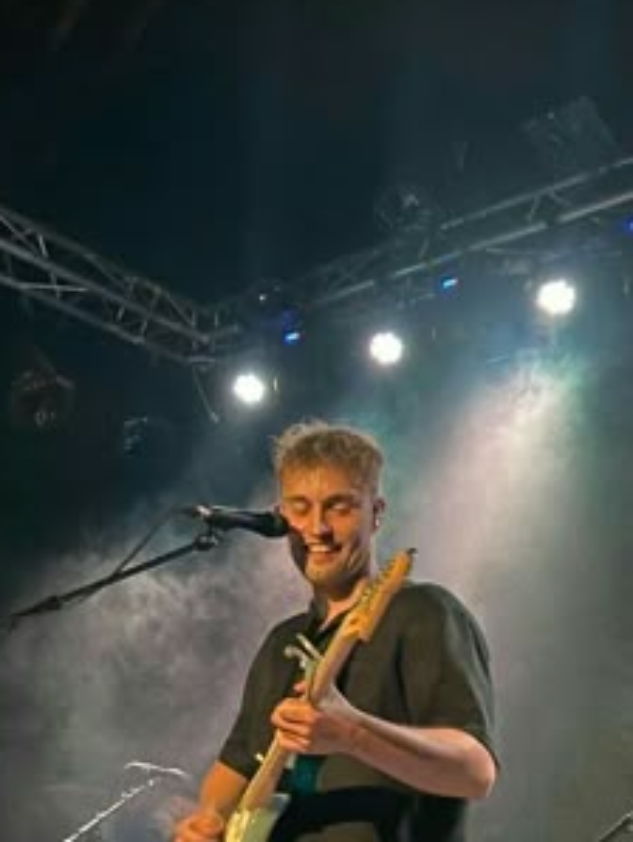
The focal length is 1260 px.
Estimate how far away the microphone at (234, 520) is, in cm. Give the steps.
Edge pixels: (180, 511), (285, 520)
Physical size across the line of sight ≈ 25.1 cm
Apparent size = √((285 - 180)² + (520 - 511)²) = 105 px
Depth = focal length × physical size / apparent size = 1260 × 25.1 / 105 = 301.2 cm
